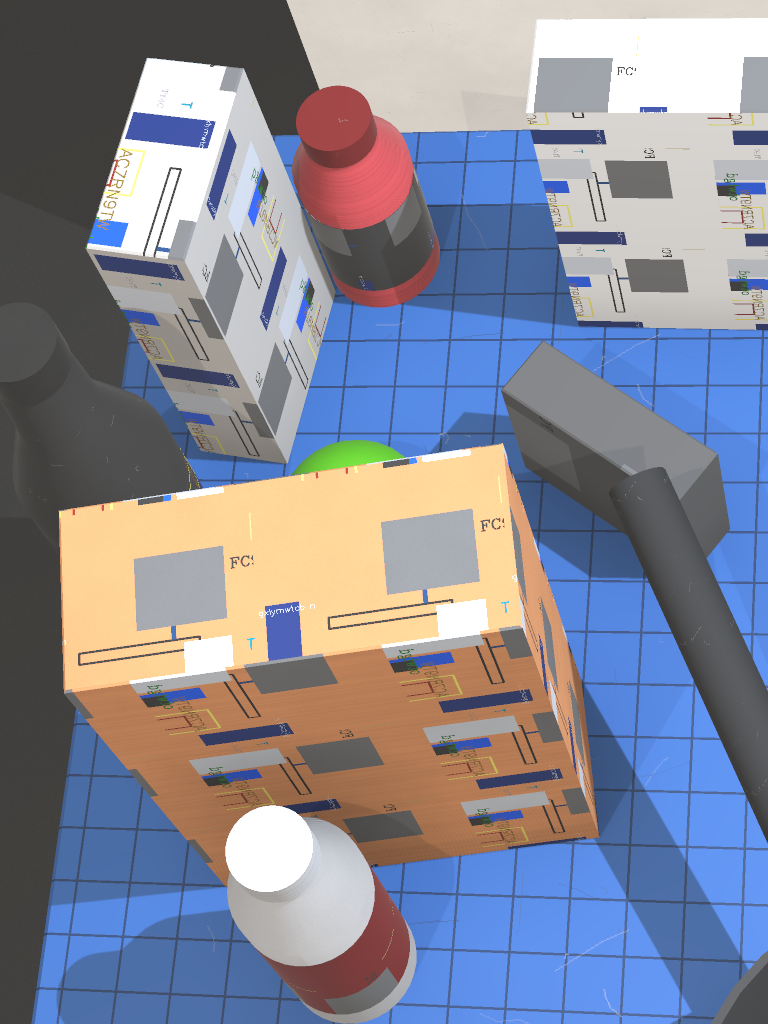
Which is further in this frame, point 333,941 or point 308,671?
point 333,941

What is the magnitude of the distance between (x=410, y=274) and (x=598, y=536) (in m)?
0.140

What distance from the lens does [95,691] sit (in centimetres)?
84.4

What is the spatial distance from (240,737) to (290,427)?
0.794ft

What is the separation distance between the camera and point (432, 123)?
5.167ft

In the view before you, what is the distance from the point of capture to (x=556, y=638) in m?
0.953

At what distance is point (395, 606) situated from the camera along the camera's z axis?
834 mm

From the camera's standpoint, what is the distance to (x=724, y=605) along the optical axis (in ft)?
3.057

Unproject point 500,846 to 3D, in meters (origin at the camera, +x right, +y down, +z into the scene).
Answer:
(0.045, 0.128, 1.020)

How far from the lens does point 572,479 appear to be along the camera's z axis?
105.8cm

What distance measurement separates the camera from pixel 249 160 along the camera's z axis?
1.007 m

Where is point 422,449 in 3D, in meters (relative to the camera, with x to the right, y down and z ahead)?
(0.016, -0.026, 1.102)

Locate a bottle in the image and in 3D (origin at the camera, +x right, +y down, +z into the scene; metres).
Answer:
(318, 914), at (-0.022, 0.137, 0.907)

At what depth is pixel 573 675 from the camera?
3.311ft

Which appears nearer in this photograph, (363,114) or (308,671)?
(308,671)

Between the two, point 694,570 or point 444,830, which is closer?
point 694,570

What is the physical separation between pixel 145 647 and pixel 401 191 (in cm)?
29.4

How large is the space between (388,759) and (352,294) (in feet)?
0.900
